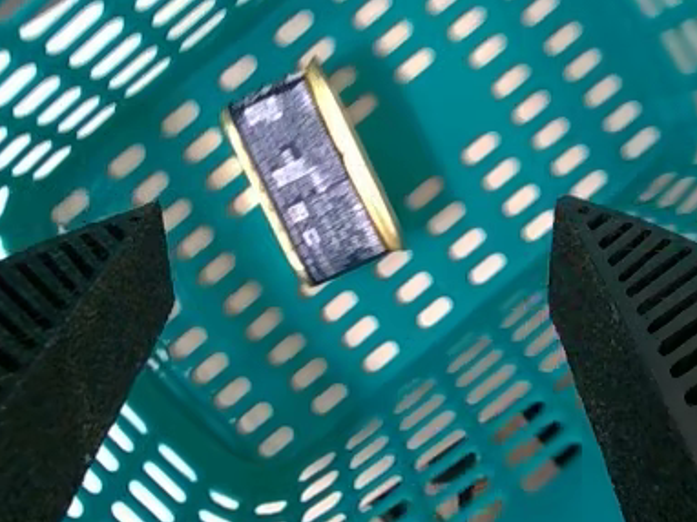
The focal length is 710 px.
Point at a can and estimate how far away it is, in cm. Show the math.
Location: (311, 172)
Edge pixels: (268, 86), (356, 267)
Size in the image = sqrt((356 - 268)^2 + (267 - 86)^2) = 201 px
Physical size: about 9.2 cm
Distance = focal length * physical size / size in the image = 710 * 9.2 / 201 = 32.5 cm
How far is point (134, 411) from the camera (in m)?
0.348
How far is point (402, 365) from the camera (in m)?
0.387
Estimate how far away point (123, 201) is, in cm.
36.9
